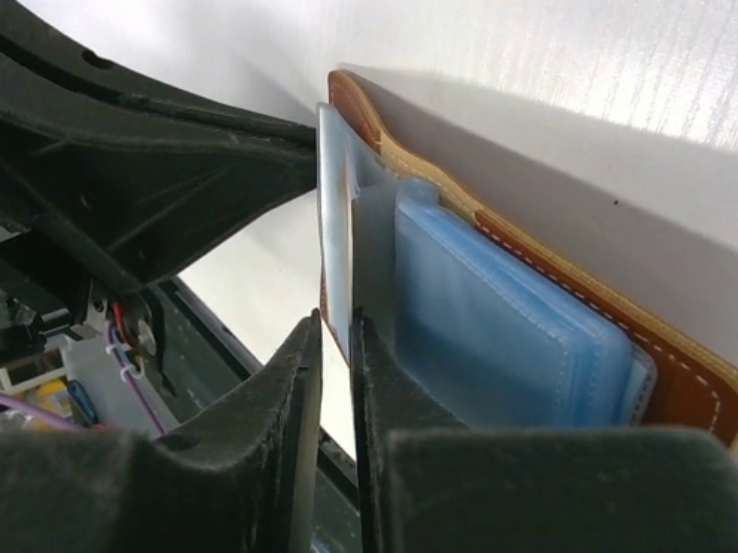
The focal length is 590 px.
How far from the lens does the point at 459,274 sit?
0.380 ft

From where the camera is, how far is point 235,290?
31.5 centimetres

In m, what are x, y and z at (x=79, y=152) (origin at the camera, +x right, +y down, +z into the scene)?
(-0.083, -0.036, 0.165)

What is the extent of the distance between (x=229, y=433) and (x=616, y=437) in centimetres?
5.6

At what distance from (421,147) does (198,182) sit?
7.2 cm

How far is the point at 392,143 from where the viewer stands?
0.517ft

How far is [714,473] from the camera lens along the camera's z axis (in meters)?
0.03

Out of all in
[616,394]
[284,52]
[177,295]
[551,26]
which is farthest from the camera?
[177,295]

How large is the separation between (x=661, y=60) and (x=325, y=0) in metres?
0.11

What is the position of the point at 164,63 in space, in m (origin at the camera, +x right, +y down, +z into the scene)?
(-0.104, -0.109, 0.291)

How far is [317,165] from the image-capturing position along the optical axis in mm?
195

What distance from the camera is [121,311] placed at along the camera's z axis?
0.48m

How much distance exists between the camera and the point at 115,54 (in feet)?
1.11

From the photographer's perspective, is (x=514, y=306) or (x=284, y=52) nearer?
(x=514, y=306)

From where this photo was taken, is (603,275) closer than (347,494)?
Yes

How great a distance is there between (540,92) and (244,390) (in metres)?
0.10

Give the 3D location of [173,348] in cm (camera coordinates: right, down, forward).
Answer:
(-14.6, 5.4, 43.5)

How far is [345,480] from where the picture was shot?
0.969 feet

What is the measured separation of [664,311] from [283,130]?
0.13m

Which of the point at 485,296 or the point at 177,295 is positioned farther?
the point at 177,295

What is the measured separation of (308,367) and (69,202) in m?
0.10

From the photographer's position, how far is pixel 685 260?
12.7cm

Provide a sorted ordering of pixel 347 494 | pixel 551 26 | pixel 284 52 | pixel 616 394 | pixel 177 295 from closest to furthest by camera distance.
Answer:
pixel 616 394
pixel 551 26
pixel 284 52
pixel 347 494
pixel 177 295
